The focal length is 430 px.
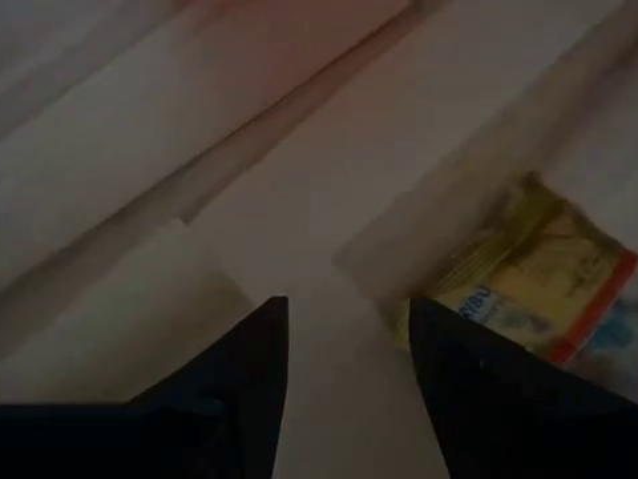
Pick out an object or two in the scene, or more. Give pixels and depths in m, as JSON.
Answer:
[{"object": "yellow packet", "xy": [549, 300], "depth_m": 0.133}]

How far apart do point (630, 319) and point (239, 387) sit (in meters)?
0.130

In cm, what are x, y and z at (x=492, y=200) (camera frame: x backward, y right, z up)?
(-15.0, 6.0, 1.4)

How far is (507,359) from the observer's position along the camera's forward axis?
2.83 inches

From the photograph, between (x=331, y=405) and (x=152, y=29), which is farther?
(x=152, y=29)

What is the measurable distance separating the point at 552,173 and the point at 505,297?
0.170 feet

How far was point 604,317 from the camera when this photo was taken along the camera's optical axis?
133 millimetres

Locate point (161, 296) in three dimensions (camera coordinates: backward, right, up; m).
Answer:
(-0.144, -0.053, -0.019)

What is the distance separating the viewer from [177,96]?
0.529 feet

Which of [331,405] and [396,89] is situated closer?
[331,405]

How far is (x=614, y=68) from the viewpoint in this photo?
0.162 metres

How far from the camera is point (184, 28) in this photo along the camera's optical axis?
0.168 meters

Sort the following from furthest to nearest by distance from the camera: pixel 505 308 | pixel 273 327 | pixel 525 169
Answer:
pixel 525 169 → pixel 505 308 → pixel 273 327

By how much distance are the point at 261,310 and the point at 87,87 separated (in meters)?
0.126

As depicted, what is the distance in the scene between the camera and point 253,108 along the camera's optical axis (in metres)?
0.160

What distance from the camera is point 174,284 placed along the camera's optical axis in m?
0.145

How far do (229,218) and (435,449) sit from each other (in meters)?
0.100

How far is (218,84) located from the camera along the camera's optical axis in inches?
6.38
